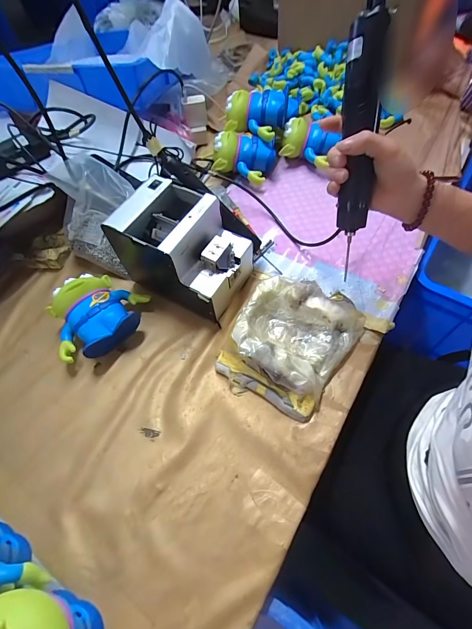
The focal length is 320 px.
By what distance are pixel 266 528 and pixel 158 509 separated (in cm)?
13.3

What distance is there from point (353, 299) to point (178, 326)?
29.6 centimetres

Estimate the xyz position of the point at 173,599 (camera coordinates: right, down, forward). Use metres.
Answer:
(-0.069, 0.314, 0.358)

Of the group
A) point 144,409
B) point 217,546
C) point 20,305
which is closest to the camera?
point 217,546

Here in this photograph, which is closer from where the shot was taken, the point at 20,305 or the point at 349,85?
the point at 349,85

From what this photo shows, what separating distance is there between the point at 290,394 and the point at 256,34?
5.933 feet

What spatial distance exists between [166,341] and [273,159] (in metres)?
0.446

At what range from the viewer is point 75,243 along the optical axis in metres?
0.604

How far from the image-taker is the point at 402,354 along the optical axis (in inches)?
22.07

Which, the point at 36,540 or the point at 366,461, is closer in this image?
the point at 36,540

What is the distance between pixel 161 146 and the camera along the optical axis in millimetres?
511

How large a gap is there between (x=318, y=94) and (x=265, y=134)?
1.021ft

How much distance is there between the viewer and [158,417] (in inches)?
18.15

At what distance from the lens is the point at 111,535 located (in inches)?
15.33

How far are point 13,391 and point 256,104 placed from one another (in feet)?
2.287

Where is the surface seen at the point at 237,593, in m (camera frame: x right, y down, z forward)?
(0.001, 0.304, 0.354)

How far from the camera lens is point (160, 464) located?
16.81 inches

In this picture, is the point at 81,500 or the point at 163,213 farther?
the point at 163,213

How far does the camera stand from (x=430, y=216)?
369 mm

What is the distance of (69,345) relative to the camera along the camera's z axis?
493 mm

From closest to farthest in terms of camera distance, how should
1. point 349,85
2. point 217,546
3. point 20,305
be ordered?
point 349,85
point 217,546
point 20,305

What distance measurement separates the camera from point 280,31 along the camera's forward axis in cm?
87.4

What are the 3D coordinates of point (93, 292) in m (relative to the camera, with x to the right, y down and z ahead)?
(-0.224, -0.034, 0.509)
